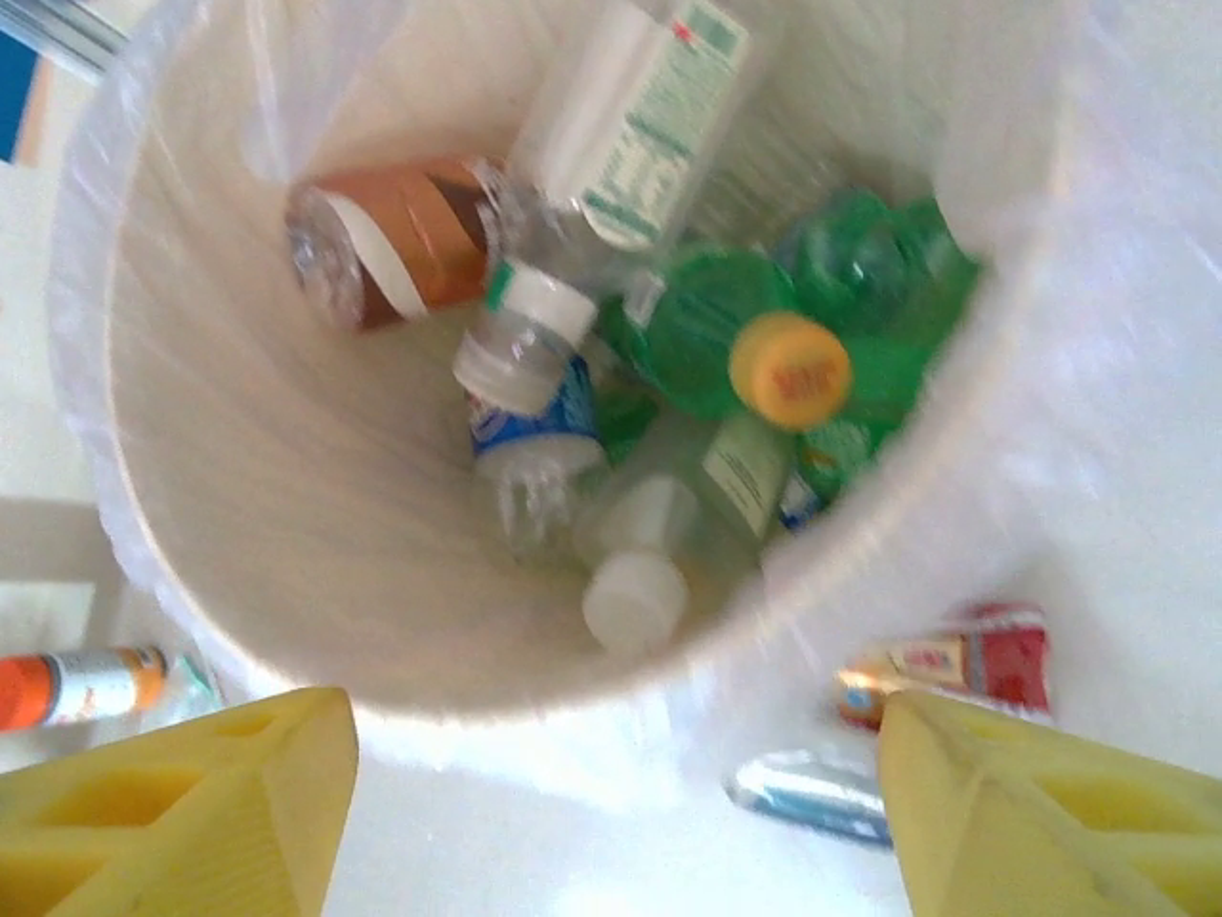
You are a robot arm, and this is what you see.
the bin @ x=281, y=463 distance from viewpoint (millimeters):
262
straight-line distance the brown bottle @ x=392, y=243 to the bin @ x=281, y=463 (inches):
3
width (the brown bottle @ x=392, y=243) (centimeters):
8
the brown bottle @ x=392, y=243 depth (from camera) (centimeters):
26
